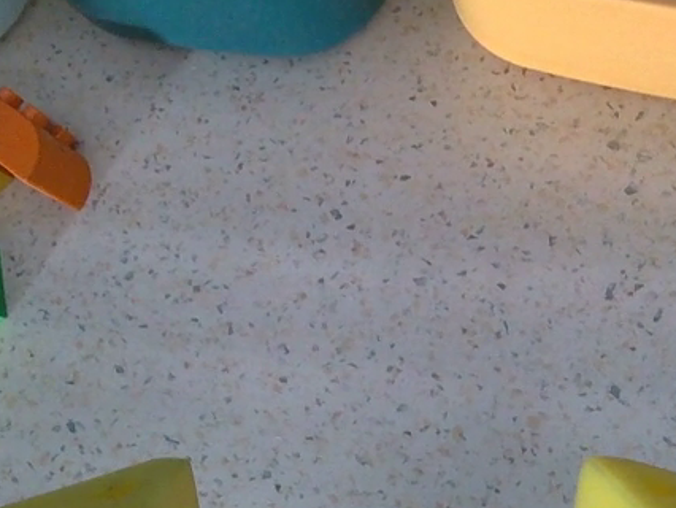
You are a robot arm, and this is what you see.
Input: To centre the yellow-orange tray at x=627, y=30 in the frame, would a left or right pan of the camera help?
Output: right
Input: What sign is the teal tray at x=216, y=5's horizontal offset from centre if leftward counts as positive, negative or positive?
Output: positive
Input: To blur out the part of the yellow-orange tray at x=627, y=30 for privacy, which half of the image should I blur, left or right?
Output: right
